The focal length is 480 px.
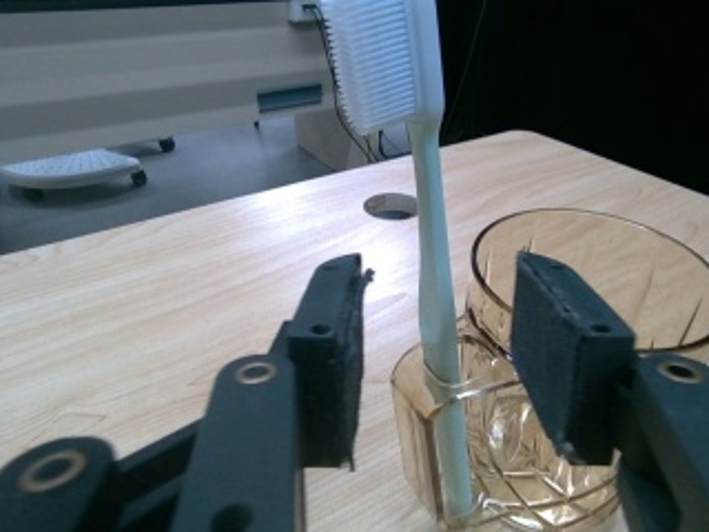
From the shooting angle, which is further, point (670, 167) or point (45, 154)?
point (45, 154)

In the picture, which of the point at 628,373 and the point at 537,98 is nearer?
the point at 628,373

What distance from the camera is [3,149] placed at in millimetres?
1207

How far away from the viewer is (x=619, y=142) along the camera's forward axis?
120.6cm

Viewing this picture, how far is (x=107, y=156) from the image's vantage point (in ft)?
6.017

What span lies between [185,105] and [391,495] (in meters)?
1.374

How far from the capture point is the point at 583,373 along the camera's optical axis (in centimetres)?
7.3

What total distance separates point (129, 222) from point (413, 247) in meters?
1.500

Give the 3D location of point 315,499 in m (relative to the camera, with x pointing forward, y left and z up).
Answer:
(0.191, 0.015, -0.093)

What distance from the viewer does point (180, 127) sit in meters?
1.387

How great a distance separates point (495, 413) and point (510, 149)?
0.428m

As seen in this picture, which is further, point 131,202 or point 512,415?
point 131,202

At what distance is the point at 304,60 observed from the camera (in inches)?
57.50

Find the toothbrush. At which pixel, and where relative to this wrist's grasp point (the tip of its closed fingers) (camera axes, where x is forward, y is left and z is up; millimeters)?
(430,267), offset (-6, 2, 6)

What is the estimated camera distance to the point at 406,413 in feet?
0.455

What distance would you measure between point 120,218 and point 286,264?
1507 millimetres

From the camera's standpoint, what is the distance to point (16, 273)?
1.086ft

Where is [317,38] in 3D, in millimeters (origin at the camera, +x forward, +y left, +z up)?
(1446, 107, 683)
